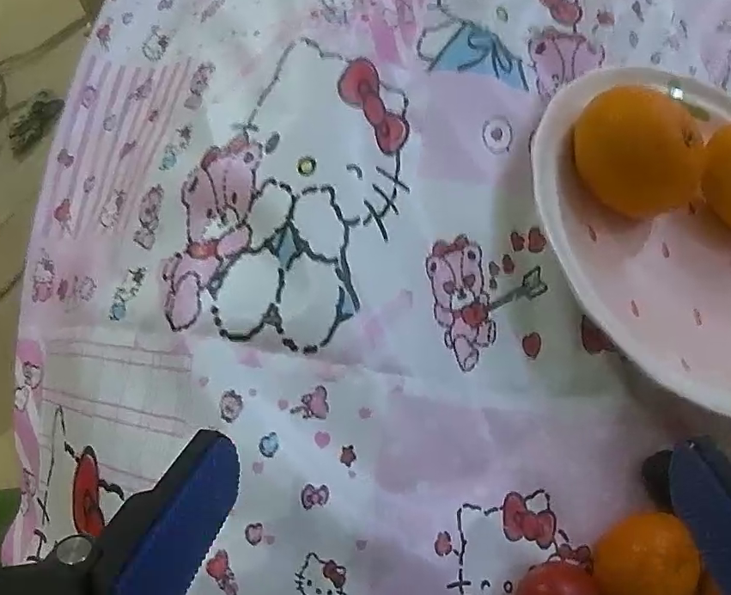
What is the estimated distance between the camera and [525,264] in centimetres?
21.4

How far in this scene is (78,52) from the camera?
93.3 cm

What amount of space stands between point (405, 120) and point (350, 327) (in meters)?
0.102

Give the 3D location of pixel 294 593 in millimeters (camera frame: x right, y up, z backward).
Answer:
(-27, -98, -157)

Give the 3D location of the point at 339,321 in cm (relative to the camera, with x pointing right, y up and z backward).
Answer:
(-0.9, -0.8, -18.7)

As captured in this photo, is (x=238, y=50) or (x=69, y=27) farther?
(x=69, y=27)

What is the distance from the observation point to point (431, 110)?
0.233 metres

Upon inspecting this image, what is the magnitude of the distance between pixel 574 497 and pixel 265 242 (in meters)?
0.152

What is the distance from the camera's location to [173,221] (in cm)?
21.3

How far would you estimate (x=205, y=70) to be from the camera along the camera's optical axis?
244 millimetres

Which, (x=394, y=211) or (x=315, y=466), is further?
(x=394, y=211)

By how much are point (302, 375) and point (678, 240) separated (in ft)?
0.620

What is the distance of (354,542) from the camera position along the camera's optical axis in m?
0.166

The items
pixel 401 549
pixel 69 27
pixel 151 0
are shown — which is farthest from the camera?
pixel 69 27

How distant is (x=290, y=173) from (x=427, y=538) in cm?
14.4

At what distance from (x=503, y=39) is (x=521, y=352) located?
0.553 ft

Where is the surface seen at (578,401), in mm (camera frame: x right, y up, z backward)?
(84, -42, -196)

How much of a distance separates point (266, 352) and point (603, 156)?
0.157 metres

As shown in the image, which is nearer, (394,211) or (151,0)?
(394,211)

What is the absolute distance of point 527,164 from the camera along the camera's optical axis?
0.742 feet

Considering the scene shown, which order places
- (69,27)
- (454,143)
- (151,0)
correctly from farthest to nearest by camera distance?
1. (69,27)
2. (151,0)
3. (454,143)

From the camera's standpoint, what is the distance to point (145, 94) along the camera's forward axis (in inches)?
10.28

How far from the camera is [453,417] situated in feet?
0.625
